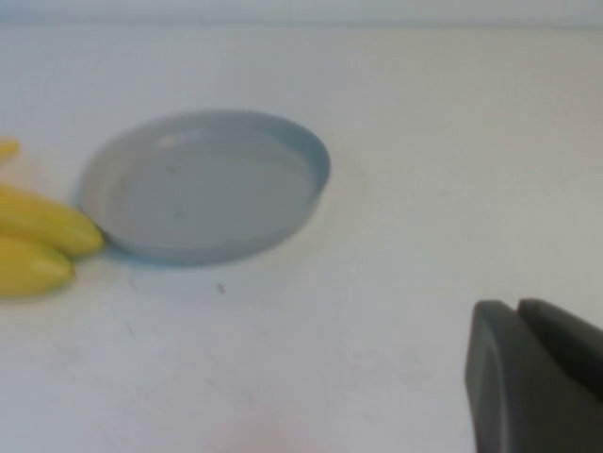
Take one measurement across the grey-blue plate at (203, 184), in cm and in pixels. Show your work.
Actual size ≈ 19.2 cm
Opposite edges: (77, 199), (328, 176)
Size in the image = √((328 - 77)² + (199 - 176)²) = 252 px
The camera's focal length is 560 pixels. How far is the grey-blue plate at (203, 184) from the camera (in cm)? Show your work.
Depth = focal length · actual size / size in the image = 560 · 19.2 / 252 = 42.7 cm
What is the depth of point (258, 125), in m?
0.522
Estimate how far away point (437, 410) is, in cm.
30.0
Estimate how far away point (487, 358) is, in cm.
10.6
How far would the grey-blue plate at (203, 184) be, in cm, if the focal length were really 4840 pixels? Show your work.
Depth = focal length · actual size / size in the image = 4840 · 19.2 / 252 = 368.8 cm
